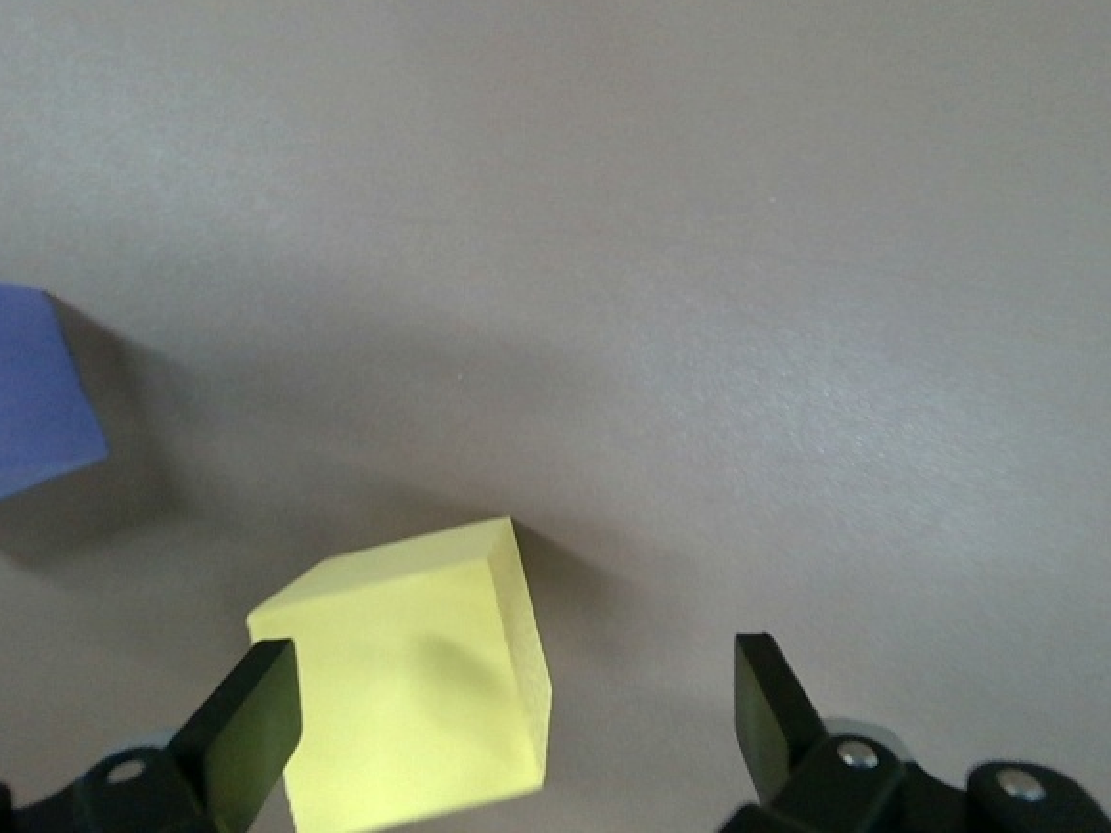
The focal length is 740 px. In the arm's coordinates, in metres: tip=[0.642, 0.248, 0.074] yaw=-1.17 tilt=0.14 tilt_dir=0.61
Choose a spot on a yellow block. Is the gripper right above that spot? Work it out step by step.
Yellow block: pixel (424, 684)
Going straight down, the gripper lands at: (539, 566)
Gap right in the picture ≈ -0.025 m
Gap up in the picture ≈ -0.016 m
Picture right, in the arm's axes = (cos(yaw), sin(yaw)) = (cos(-1.17), sin(-1.17)) = (0.390, -0.921)
Picture up, in the arm's axes = (-sin(yaw), cos(yaw)) = (0.921, 0.390)
Move = gap right × picture right + gap up × picture up = -0.025 × (0.390, -0.921) + (-0.016) × (0.921, 0.390) = (-0.024, 0.017) m
New position = tip + move = (0.642, 0.248) + (-0.024, 0.017) = (0.618, 0.265) m
Length of the move = √((-0.024)² + 0.017²) = 0.029 m
Lined up (within 0.02 m)? 0.029 ≥ 0.02, so no
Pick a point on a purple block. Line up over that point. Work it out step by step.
Purple block: pixel (23, 426)
Going straight down, the gripper lands at: (539, 566)
Gap right in the picture ≈ -0.149 m
Gap up in the picture ≈ 0.048 m
Picture right, in the arm's axes = (cos(yaw), sin(yaw)) = (cos(-1.17), sin(-1.17)) = (0.390, -0.921)
Picture up, in the arm's axes = (-sin(yaw), cos(yaw)) = (0.921, 0.390)
Move = gap right × picture right + gap up × picture up = -0.149 × (0.390, -0.921) + 0.048 × (0.921, 0.390) = (-0.014, 0.156) m
New position = tip + move = (0.642, 0.248) + (-0.014, 0.156) = (0.628, 0.404) m
Length of the move = √((-0.014)² + 0.156²) = 0.157 m
Lined up already (within 0.02 m)? 0.157 ≥ 0.02, so no
